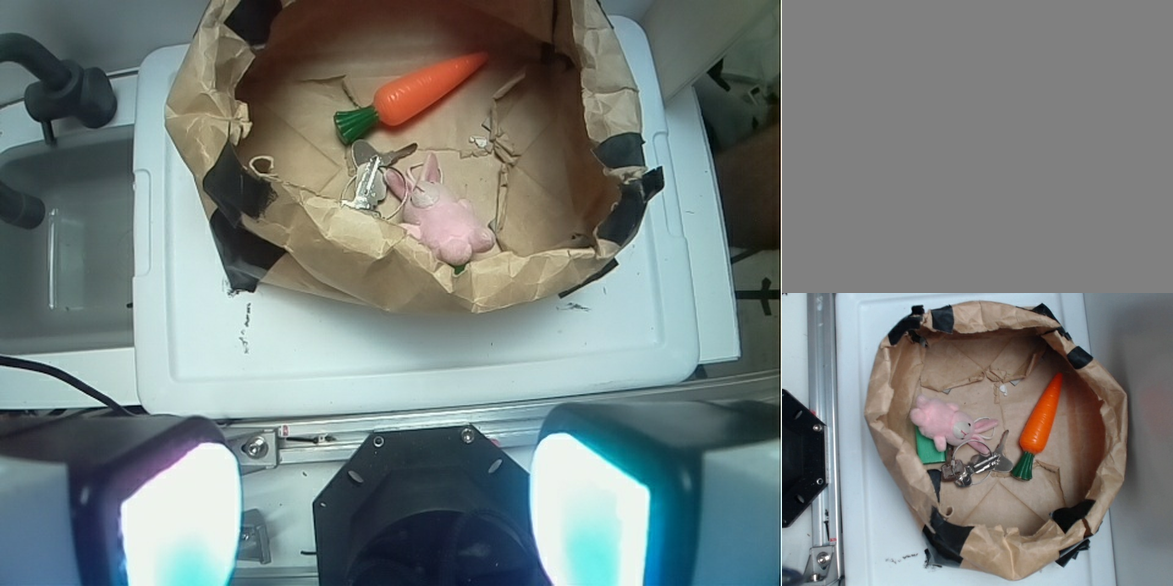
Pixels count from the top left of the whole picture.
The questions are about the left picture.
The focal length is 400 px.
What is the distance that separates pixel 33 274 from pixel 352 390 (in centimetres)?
30.7

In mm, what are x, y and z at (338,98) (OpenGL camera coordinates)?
(-25, 151, -299)

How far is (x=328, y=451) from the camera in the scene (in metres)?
0.282

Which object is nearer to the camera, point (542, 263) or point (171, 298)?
point (542, 263)

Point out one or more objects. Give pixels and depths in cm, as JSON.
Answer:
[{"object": "white worktop", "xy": [405, 341], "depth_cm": 28.5}]

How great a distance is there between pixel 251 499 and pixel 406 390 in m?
0.137

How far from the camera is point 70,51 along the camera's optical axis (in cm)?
30.8

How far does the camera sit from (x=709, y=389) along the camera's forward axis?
0.285m

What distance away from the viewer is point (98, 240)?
34.1cm

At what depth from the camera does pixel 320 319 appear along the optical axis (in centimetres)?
28.7

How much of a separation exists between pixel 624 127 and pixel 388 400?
0.703ft

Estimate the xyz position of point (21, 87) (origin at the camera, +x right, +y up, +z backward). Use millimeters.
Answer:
(-309, 187, -317)

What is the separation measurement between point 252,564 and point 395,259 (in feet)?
0.826

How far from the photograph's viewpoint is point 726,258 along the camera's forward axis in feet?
0.947

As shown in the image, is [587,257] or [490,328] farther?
[490,328]

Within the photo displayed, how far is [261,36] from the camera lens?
0.219 metres

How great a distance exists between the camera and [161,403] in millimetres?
286
